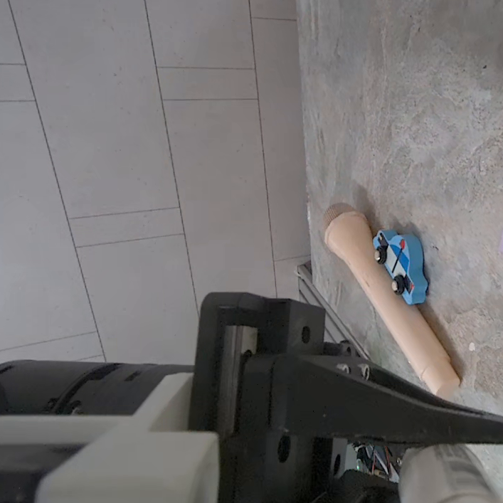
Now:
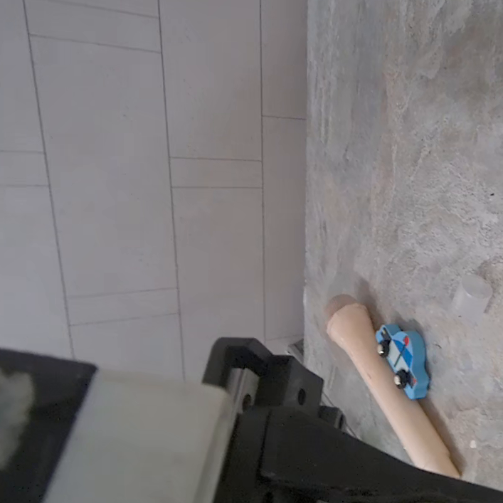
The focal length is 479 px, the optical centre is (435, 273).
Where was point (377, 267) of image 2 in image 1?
[373, 171]
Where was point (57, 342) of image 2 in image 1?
[67, 266]
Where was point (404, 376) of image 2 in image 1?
[402, 281]
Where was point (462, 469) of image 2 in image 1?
[462, 374]
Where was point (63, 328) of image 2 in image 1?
[70, 249]
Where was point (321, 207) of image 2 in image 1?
[318, 114]
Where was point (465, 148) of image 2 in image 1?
[455, 18]
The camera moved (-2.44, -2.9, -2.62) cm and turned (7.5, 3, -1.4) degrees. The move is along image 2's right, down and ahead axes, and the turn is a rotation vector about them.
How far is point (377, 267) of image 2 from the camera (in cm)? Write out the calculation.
In image 1: (373, 171)
Lens distortion: small, but non-square pixels can throw off triangulation
Estimated depth ≈ 52.1 cm
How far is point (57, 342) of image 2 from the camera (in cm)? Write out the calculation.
In image 1: (67, 266)
Lens distortion: small, but non-square pixels can throw off triangulation
Estimated depth ≈ 64.1 cm
